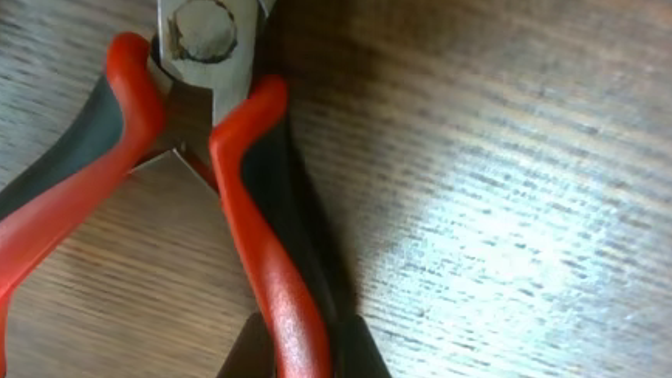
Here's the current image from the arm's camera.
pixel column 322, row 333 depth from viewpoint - 3.4 inches
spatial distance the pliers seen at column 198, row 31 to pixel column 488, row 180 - 2.0 inches
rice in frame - no
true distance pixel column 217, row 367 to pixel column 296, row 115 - 2.6 inches
